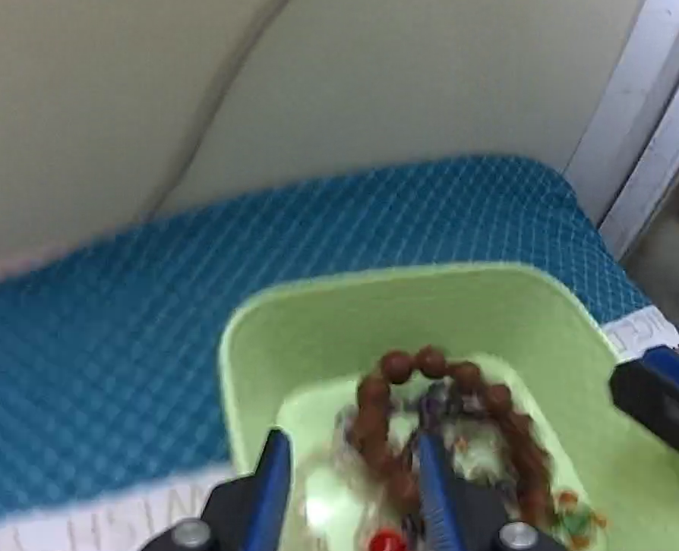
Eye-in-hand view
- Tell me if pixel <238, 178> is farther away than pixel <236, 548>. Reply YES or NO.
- YES
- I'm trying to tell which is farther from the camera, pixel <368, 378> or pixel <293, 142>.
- Pixel <293, 142>, I'd say.
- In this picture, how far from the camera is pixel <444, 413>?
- 0.208 metres or so.
